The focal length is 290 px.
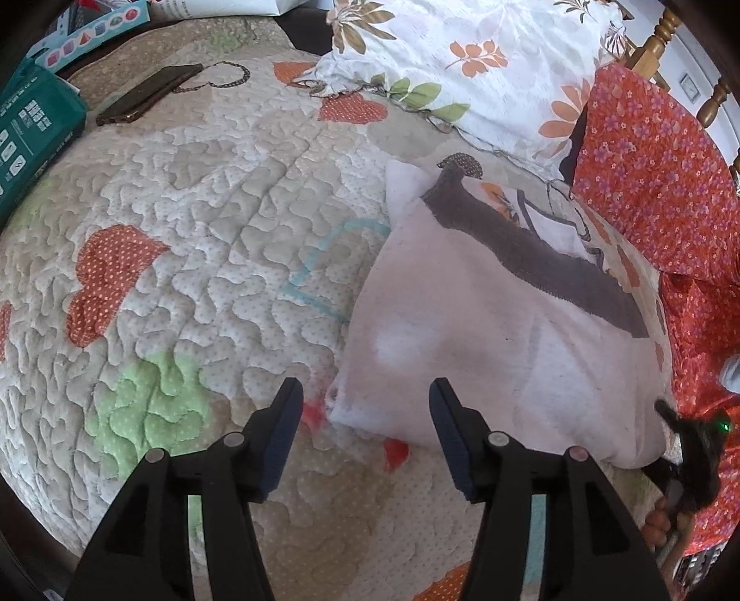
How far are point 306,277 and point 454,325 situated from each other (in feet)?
0.33

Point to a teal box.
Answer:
(33, 139)

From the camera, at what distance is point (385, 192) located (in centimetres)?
23.9

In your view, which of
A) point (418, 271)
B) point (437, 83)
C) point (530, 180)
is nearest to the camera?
point (418, 271)

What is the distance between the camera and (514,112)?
0.911 ft

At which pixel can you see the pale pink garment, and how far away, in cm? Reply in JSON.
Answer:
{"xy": [463, 333], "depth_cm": 16.8}

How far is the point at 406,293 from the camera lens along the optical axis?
16.7 centimetres

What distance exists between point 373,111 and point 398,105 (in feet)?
0.16

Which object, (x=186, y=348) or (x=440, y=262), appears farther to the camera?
(x=440, y=262)

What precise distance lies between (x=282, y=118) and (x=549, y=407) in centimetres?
35.3

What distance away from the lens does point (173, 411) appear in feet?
0.38

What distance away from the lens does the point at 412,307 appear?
0.16 metres

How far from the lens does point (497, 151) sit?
1.058 ft

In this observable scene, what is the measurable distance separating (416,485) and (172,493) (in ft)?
0.43

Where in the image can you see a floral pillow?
[463,60]

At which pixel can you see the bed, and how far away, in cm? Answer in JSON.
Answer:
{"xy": [194, 259], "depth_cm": 15.5}

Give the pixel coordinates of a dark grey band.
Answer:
(532, 259)

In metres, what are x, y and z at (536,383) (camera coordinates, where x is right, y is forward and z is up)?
(0.119, 0.168, -0.052)

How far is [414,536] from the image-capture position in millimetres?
124

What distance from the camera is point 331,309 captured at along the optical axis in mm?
178

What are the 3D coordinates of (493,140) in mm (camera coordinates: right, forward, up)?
(179, 320, 237)

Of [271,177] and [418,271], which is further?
[271,177]

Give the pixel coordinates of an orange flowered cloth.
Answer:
(648,153)
